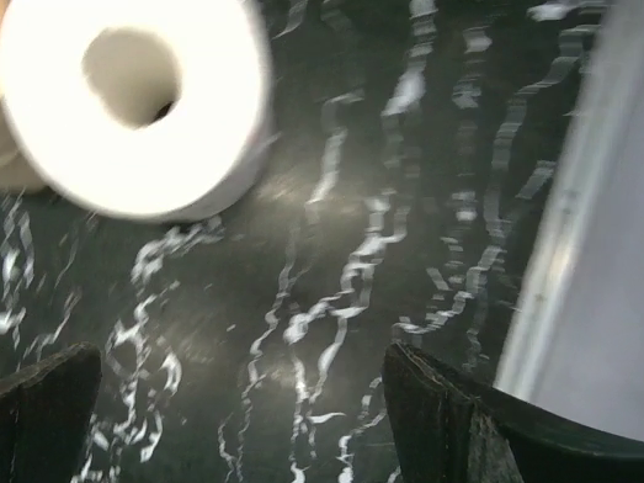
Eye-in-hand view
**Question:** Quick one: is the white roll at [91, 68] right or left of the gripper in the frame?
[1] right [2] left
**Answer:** [2] left

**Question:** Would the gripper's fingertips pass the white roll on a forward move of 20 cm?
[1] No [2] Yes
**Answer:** [2] Yes

